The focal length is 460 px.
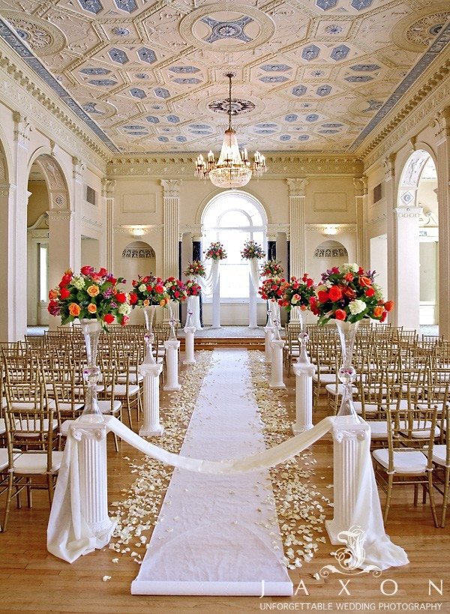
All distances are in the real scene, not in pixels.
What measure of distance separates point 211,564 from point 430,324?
17.0m

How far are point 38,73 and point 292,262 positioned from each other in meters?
10.0

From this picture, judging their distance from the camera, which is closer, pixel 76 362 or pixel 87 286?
pixel 87 286

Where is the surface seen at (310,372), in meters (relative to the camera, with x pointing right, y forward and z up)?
(1.06, 5.73, -0.82)

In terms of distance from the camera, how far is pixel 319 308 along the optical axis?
371 centimetres

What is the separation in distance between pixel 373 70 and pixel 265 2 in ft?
11.8

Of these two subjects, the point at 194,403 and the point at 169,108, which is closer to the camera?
the point at 194,403

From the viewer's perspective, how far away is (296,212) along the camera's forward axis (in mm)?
16859

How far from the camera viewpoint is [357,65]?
9.65 m

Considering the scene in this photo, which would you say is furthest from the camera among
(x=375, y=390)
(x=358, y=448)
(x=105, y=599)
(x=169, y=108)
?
(x=169, y=108)

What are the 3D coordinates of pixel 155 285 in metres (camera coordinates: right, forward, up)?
(-1.10, 7.38, 0.35)

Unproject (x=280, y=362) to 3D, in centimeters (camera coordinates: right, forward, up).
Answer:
(101, 836, -100)

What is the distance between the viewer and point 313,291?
6.77 metres

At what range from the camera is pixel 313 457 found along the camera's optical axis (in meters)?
4.98

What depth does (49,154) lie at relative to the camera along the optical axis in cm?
1182

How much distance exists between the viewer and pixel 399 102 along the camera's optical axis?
38.5 feet

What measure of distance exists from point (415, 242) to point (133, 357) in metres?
9.04

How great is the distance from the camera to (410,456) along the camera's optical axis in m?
3.81

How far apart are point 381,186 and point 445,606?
1399 cm

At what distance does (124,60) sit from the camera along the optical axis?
368 inches

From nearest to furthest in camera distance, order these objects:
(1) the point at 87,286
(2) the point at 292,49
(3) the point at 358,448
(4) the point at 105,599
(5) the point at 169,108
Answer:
(4) the point at 105,599 → (3) the point at 358,448 → (1) the point at 87,286 → (2) the point at 292,49 → (5) the point at 169,108

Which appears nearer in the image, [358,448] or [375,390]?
[358,448]

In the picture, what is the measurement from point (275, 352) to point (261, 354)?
472 cm
